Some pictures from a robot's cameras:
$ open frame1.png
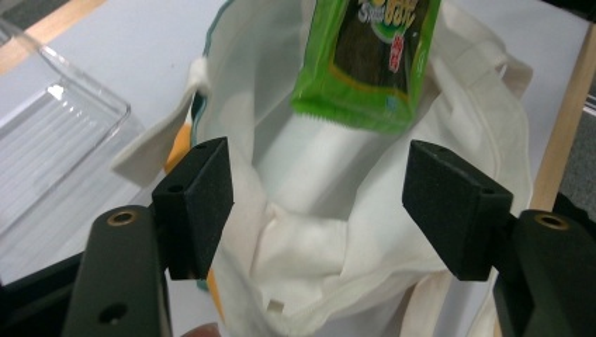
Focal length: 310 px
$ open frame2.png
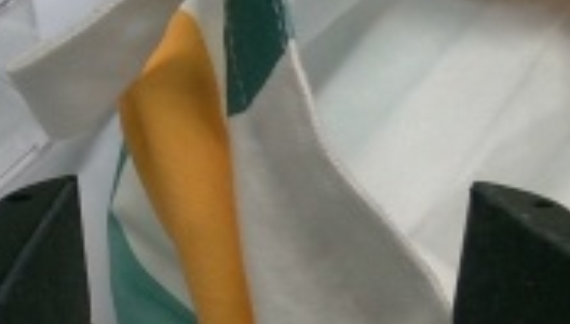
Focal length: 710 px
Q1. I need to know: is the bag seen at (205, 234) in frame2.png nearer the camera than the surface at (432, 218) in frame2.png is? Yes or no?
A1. yes

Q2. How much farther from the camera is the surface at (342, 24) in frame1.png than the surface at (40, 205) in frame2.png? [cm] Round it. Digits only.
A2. 5

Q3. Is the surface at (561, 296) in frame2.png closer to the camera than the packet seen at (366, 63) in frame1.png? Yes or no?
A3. yes

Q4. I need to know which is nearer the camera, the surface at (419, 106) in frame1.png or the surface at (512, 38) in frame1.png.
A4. surface at (419, 106) in frame1.png

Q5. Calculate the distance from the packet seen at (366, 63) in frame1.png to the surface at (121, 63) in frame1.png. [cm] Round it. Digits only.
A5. 28

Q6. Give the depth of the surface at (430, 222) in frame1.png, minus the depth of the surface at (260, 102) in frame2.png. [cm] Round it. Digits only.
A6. -5

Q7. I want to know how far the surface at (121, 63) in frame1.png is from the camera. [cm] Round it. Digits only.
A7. 32

